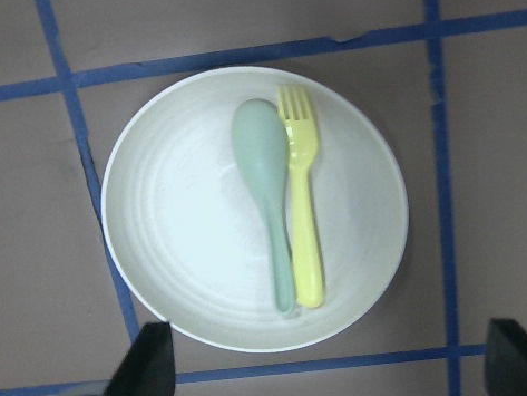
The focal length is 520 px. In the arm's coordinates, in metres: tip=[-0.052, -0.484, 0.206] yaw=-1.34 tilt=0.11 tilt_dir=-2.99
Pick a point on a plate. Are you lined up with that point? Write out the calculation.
Plate: at (184, 231)
Spot straight below the gripper: (316, 171)
Error right in the image: about -0.094 m
Error up in the image: about -0.043 m
Image right, in the arm's axes = (cos(yaw), sin(yaw)) = (cos(-1.34), sin(-1.34)) = (0.229, -0.973)
Image up, in the arm's axes = (-sin(yaw), cos(yaw)) = (0.973, 0.229)
Move = error right * image right + error up * image up = -0.094 * (0.229, -0.973) + (-0.043) * (0.973, 0.229) = (-0.063, 0.082) m
Goal = tip + move = (-0.052, -0.484) + (-0.063, 0.082) = (-0.115, -0.402) m
Distance to move = sqrt((-0.063)^2 + 0.082^2) = 0.103 m
Lined up (within 0.02 m)? 0.103 >= 0.02, so no
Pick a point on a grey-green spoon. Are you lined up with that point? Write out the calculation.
Grey-green spoon: at (261, 142)
Spot straight below the gripper: (316, 171)
Error right in the image: about -0.034 m
Error up in the image: about 0.024 m
Image right, in the arm's axes = (cos(yaw), sin(yaw)) = (cos(-1.34), sin(-1.34)) = (0.229, -0.973)
Image up, in the arm's axes = (-sin(yaw), cos(yaw)) = (0.973, 0.229)
Move = error right * image right + error up * image up = -0.034 * (0.229, -0.973) + 0.024 * (0.973, 0.229) = (0.016, 0.039) m
Goal = tip + move = (-0.052, -0.484) + (0.016, 0.039) = (-0.036, -0.445) m
Distance to move = sqrt(0.016^2 + 0.039^2) = 0.042 m
Lined up (within 0.02 m)? 0.042 >= 0.02, so no
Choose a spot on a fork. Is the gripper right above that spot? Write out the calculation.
Fork: at (295, 108)
Spot straight below the gripper: (316, 171)
Error right in the image: about -0.012 m
Error up in the image: about 0.044 m
Image right, in the arm's axes = (cos(yaw), sin(yaw)) = (cos(-1.34), sin(-1.34)) = (0.229, -0.973)
Image up, in the arm's axes = (-sin(yaw), cos(yaw)) = (0.973, 0.229)
Move = error right * image right + error up * image up = -0.012 * (0.229, -0.973) + 0.044 * (0.973, 0.229) = (0.040, 0.022) m
Goal = tip + move = (-0.052, -0.484) + (0.040, 0.022) = (-0.012, -0.462) m
Distance to move = sqrt(0.040^2 + 0.022^2) = 0.046 m
Lined up (within 0.02 m)? 0.046 >= 0.02, so no
